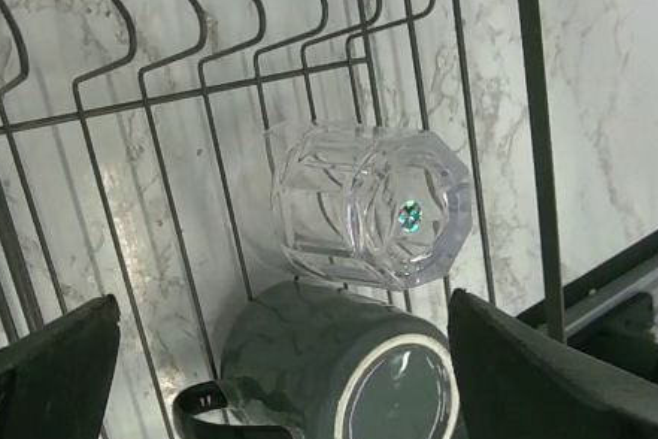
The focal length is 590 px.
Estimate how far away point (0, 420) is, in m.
0.089
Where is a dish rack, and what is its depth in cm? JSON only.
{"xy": [112, 33], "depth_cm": 27.6}
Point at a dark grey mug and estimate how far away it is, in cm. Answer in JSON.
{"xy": [334, 383], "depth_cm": 23.3}
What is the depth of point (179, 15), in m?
0.293
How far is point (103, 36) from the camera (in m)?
0.274
